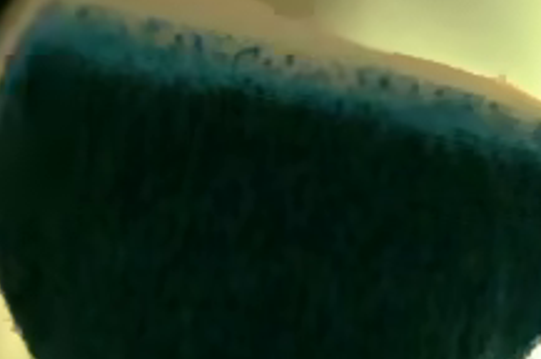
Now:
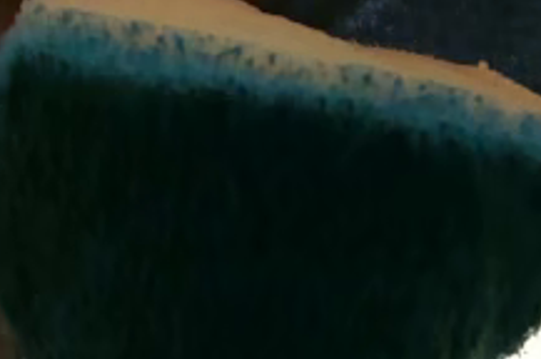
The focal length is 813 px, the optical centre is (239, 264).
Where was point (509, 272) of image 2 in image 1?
on the gripper
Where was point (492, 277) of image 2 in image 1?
on the gripper
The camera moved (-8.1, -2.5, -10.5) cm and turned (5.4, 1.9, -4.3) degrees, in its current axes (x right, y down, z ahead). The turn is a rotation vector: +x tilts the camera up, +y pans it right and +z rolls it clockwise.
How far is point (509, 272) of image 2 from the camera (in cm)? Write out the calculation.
Match in image 1: it moves with the camera, so can't triangulate
Depth ≈ 7.2 cm
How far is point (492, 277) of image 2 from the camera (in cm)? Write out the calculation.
Match in image 1: it moves with the camera, so can't triangulate
Depth ≈ 7.2 cm
